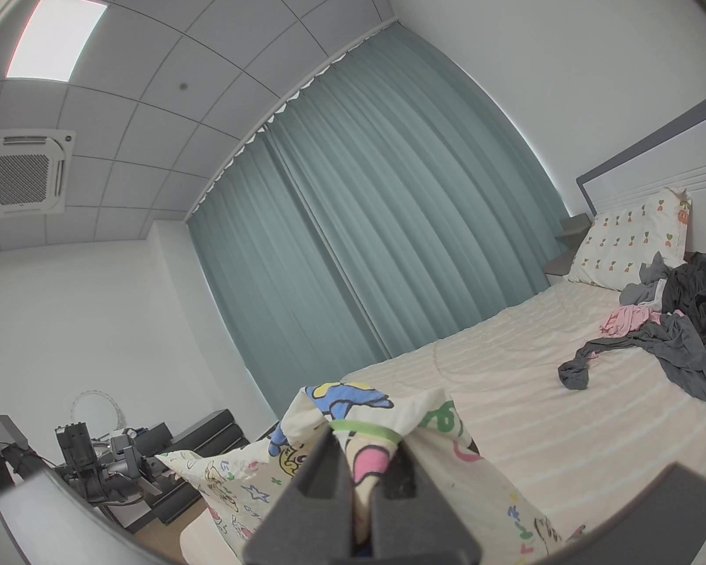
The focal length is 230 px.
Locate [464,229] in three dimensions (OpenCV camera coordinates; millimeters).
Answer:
(773, -374, 1463)

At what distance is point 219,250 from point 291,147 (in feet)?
4.585

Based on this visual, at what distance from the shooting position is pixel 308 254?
1.934m

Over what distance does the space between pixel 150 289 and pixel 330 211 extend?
2.327 metres

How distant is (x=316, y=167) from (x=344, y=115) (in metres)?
0.520

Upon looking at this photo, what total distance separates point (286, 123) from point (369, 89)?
848mm

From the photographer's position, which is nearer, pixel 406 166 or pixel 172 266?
pixel 406 166

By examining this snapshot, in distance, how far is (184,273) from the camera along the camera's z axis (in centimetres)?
230.4

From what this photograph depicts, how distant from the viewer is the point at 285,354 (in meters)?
2.158

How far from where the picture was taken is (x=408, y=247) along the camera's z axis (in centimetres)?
161.9

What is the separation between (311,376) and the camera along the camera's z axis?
2.070 metres

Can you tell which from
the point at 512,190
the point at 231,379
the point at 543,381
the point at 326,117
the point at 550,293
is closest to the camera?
the point at 543,381

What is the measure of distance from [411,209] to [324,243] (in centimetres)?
74.8

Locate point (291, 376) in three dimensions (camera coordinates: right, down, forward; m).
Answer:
(-0.637, 0.958, 2.164)

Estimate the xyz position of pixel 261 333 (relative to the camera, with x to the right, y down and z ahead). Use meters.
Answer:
(-0.961, 0.526, 2.246)

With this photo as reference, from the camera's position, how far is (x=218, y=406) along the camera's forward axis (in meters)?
2.025

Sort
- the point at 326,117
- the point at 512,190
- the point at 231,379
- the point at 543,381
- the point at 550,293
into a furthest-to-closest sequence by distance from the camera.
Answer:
the point at 231,379 > the point at 326,117 > the point at 512,190 > the point at 550,293 > the point at 543,381

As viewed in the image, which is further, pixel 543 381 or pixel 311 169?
pixel 311 169

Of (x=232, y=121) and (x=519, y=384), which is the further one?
(x=232, y=121)

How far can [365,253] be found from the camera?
68.80 inches

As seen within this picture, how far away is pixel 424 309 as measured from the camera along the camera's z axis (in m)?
1.622

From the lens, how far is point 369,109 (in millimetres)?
1600

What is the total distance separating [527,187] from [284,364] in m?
2.610
